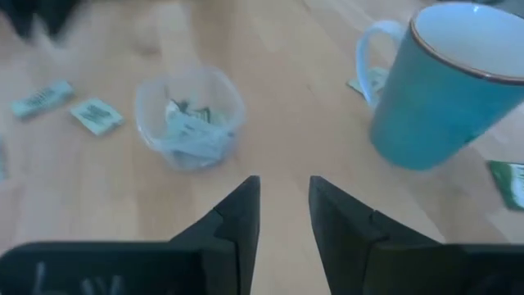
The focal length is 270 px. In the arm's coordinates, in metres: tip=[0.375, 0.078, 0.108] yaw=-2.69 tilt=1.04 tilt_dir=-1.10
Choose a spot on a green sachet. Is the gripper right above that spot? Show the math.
Green sachet: at (506, 171)
Where the gripper would land: (279, 268)
Gap right in the picture ≈ 0.218 m
Gap up in the picture ≈ 0.084 m
Picture right, in the arm's axes = (cos(yaw), sin(yaw)) = (cos(-2.69), sin(-2.69)) = (-0.900, -0.436)
Picture up, in the arm's axes = (-sin(yaw), cos(yaw)) = (0.436, -0.900)
Move = gap right × picture right + gap up × picture up = 0.218 × (-0.900, -0.436) + 0.084 × (0.436, -0.900) = (-0.160, -0.171) m
New position = tip + move = (0.375, 0.078) + (-0.160, -0.171) = (0.215, -0.093) m
Distance to move = √((-0.160)² + (-0.171)²) = 0.234 m
Lined up (within 0.02 m)? 0.234 ≥ 0.02, so no
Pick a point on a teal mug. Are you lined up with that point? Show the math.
Teal mug: at (453, 88)
Where the gripper would land: (279, 268)
Gap right in the picture ≈ 0.114 m
Gap up in the picture ≈ 0.084 m
Picture right, in the arm's axes = (cos(yaw), sin(yaw)) = (cos(-2.69), sin(-2.69)) = (-0.900, -0.436)
Picture up, in the arm's axes = (-sin(yaw), cos(yaw)) = (0.436, -0.900)
Move = gap right × picture right + gap up × picture up = 0.114 × (-0.900, -0.436) + 0.084 × (0.436, -0.900) = (-0.066, -0.125) m
New position = tip + move = (0.375, 0.078) + (-0.066, -0.125) = (0.309, -0.047) m
Distance to move = √((-0.066)² + (-0.125)²) = 0.141 m
Lined up (within 0.02 m)? 0.141 ≥ 0.02, so no
